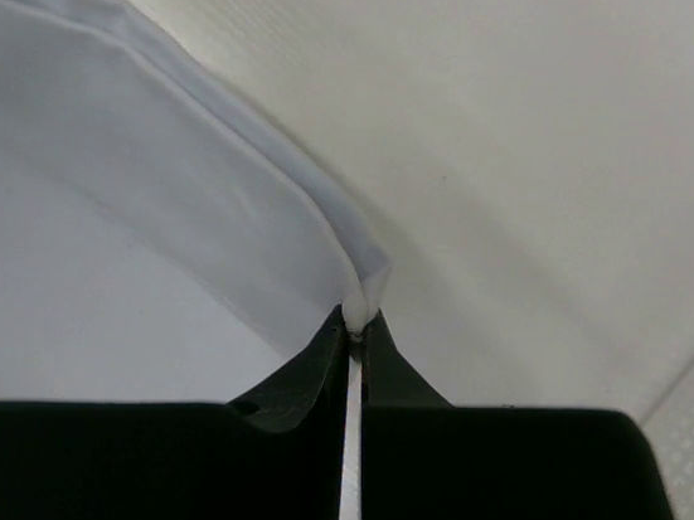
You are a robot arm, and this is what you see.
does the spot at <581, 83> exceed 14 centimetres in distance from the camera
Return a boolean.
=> True
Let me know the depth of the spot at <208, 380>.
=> 26.7 centimetres
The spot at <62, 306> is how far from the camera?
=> 24.9 centimetres
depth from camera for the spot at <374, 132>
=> 26.2 centimetres
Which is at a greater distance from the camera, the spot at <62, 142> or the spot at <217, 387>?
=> The spot at <217, 387>
